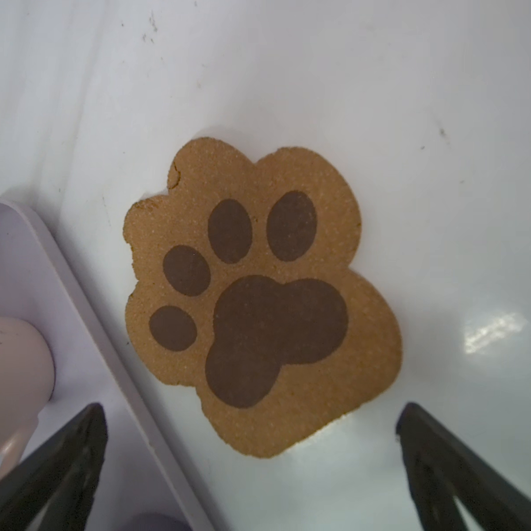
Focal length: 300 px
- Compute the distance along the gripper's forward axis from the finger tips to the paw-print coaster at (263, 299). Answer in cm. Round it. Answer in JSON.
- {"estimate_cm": 4}
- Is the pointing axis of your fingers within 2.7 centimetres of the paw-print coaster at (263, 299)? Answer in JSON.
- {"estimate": true}
